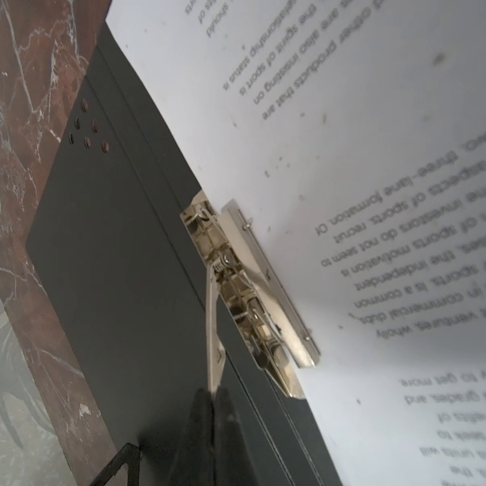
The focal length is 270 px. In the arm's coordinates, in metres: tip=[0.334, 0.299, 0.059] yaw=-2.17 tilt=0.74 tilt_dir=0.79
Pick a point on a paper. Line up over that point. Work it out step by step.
Paper: pixel (398, 130)
Spot straight below the gripper: (260, 346)
Offset right in the image ≈ 0.034 m
Offset up in the image ≈ 0.081 m
Image right, in the arm's axes = (cos(yaw), sin(yaw)) = (cos(-2.17), sin(-2.17)) = (-0.564, -0.826)
Image up, in the arm's axes = (-sin(yaw), cos(yaw)) = (0.826, -0.564)
Move = offset right × image right + offset up × image up = 0.034 × (-0.564, -0.826) + 0.081 × (0.826, -0.564) = (0.048, -0.074) m
New position = tip + move = (0.334, 0.299) + (0.048, -0.074) = (0.382, 0.225) m
Length of the move = √(0.048² + (-0.074)²) = 0.088 m
Lined up already (within 0.02 m)? 0.088 ≥ 0.02, so no
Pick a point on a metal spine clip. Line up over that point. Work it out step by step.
Metal spine clip: pixel (263, 312)
Spot straight below the gripper: (260, 346)
Offset right in the image ≈ 0.001 m
Offset up in the image ≈ 0.015 m
Image right, in the arm's axes = (cos(yaw), sin(yaw)) = (cos(-2.17), sin(-2.17)) = (-0.564, -0.826)
Image up, in the arm's axes = (-sin(yaw), cos(yaw)) = (0.826, -0.564)
Move = offset right × image right + offset up × image up = 0.001 × (-0.564, -0.826) + 0.015 × (0.826, -0.564) = (0.012, -0.009) m
New position = tip + move = (0.334, 0.299) + (0.012, -0.009) = (0.346, 0.290) m
Length of the move = √(0.012² + (-0.009)²) = 0.015 m
Lined up already (within 0.02 m)? 0.015 < 0.02, so yes
